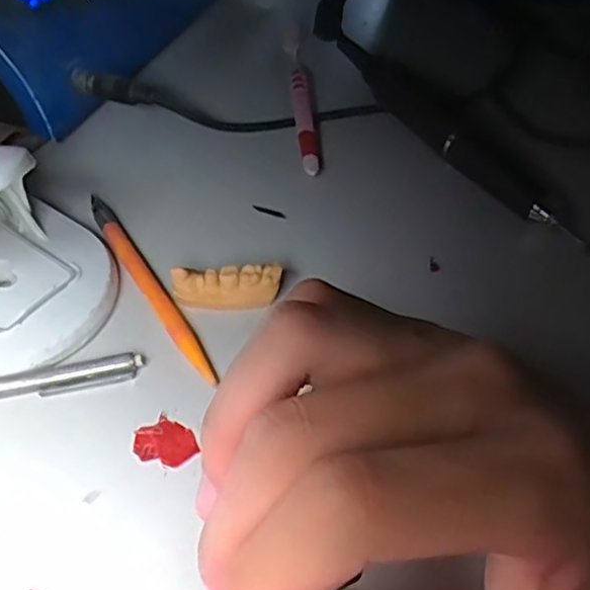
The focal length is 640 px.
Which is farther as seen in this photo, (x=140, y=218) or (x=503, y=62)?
(x=503, y=62)

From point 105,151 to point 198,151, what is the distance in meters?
0.055

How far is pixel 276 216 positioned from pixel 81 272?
0.105 metres

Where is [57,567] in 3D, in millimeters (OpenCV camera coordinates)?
(-83, 95, 223)

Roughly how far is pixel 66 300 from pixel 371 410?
0.198m

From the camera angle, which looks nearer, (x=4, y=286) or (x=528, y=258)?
(x=4, y=286)

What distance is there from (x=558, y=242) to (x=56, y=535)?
0.264 m

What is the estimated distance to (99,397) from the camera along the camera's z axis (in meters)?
0.269

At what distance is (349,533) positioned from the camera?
11.0cm

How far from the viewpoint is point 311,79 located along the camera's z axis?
43.7 cm

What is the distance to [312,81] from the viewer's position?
1.433 ft

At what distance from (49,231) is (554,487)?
269 millimetres

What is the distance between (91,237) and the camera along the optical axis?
318 millimetres

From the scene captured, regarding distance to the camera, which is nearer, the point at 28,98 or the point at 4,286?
the point at 4,286

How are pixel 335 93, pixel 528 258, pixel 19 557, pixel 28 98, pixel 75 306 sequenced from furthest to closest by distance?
pixel 335 93 > pixel 28 98 > pixel 528 258 > pixel 75 306 > pixel 19 557

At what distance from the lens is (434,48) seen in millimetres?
475

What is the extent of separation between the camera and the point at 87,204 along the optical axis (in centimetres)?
34.5

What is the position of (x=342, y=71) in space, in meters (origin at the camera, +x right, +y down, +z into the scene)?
(0.032, -0.148, 0.421)

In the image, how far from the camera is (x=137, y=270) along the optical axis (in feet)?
1.015

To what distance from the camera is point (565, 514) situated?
0.121 metres

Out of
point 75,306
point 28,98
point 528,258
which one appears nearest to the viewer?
point 75,306

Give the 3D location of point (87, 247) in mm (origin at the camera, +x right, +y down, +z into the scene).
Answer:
(-101, -23, 312)

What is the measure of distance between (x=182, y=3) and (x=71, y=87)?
13.1 cm
